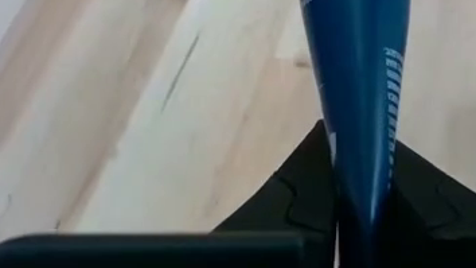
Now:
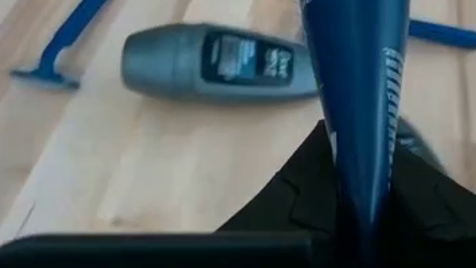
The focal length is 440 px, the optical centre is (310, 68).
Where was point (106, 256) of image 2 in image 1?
on the gripper
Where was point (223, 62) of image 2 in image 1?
out of view
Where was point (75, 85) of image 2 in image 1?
out of view
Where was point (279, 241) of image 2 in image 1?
on the gripper
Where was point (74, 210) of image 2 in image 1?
[247, 44]
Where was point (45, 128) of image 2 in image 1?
out of view
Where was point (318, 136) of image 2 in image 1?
on the gripper
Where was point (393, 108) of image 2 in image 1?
on the gripper
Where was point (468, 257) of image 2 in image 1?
on the gripper
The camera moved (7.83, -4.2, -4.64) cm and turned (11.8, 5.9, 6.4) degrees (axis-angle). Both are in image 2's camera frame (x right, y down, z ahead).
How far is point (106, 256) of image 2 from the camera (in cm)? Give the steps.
Match in image 1: it moves with the camera, so can't triangulate
Estimated depth ~ 3.3 cm
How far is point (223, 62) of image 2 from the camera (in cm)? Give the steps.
Match in image 1: out of view, so can't triangulate
Estimated depth ~ 23.5 cm
